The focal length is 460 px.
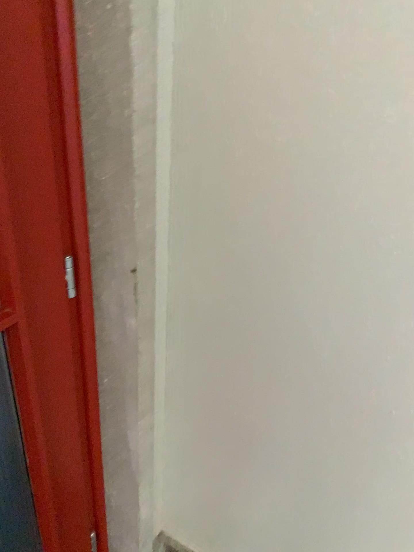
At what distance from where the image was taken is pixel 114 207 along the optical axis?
0.86m

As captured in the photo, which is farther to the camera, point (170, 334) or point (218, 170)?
point (170, 334)

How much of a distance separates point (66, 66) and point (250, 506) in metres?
1.14

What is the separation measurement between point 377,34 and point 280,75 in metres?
0.16

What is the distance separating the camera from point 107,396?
110 cm

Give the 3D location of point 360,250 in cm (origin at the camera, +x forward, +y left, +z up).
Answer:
(82, -27, 4)

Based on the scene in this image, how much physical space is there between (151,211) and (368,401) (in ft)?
1.91

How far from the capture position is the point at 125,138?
0.80 m

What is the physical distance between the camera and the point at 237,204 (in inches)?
36.1

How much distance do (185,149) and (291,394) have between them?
1.91 ft

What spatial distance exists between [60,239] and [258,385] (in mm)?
555

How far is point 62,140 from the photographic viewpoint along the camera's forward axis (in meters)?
0.78

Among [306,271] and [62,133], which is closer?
[62,133]

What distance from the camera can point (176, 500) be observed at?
1420 mm

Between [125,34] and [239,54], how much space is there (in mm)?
198

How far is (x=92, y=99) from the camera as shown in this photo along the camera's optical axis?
79 cm

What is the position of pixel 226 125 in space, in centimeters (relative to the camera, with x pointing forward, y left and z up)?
(86, -4, 27)

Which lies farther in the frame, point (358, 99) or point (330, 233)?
point (330, 233)

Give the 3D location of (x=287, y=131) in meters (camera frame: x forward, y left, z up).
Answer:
(0.81, -0.14, 0.24)

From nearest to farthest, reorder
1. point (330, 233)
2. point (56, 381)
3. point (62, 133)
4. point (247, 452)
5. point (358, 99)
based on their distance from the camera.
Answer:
point (358, 99) → point (62, 133) → point (330, 233) → point (56, 381) → point (247, 452)

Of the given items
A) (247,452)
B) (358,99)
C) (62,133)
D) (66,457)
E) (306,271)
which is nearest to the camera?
(358,99)

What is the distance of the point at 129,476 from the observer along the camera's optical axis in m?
1.22

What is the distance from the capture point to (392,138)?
723 millimetres
